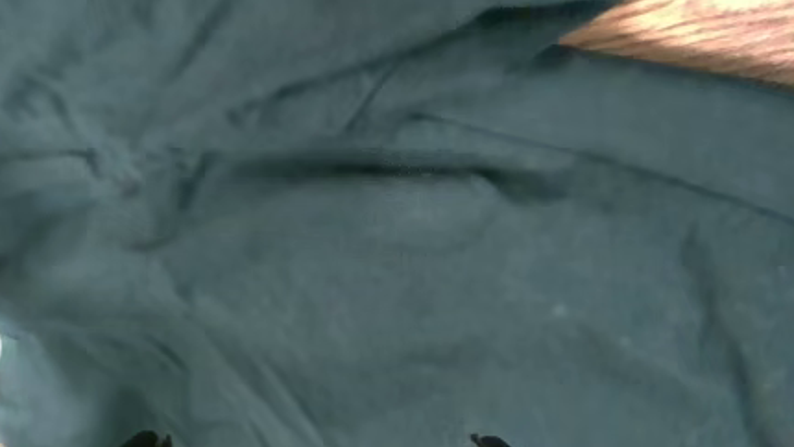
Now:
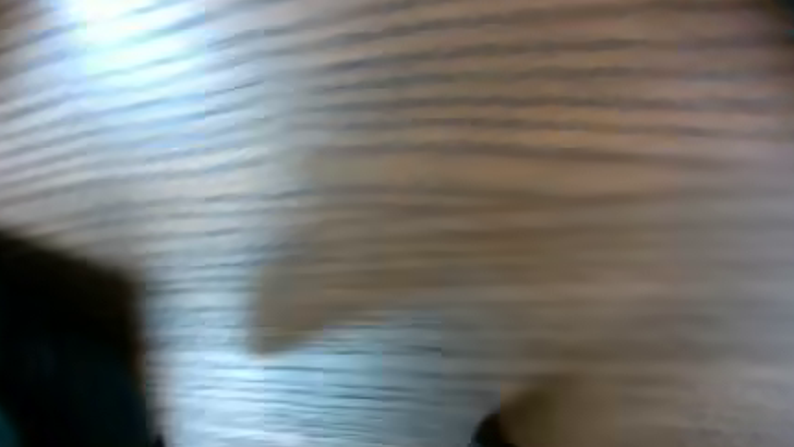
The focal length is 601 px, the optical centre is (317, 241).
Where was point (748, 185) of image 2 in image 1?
out of view
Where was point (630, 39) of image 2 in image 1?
out of view
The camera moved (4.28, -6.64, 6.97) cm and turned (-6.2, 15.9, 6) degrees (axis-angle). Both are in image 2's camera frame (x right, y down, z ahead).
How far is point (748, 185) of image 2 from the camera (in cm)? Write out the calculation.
In image 1: out of view, so can't triangulate
Depth by eye ≈ 6.6 cm
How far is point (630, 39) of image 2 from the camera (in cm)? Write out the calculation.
In image 1: out of view, so can't triangulate
Depth by eye ≈ 6.4 cm
